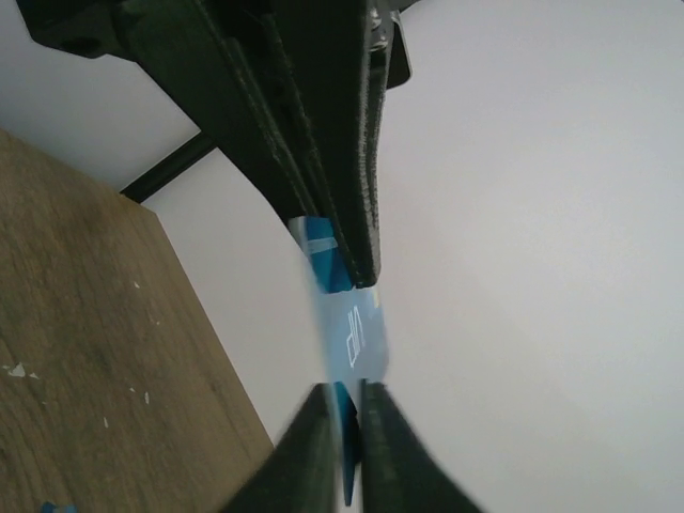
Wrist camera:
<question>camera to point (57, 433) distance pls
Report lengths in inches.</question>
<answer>12.8 inches</answer>
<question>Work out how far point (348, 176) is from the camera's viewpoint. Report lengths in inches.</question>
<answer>3.6 inches</answer>
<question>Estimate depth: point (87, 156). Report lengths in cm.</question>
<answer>69.1 centimeters</answer>
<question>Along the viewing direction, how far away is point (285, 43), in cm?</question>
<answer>7.6 centimeters</answer>
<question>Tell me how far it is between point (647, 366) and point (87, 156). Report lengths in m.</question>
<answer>0.897 meters</answer>
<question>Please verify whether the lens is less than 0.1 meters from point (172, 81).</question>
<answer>yes</answer>
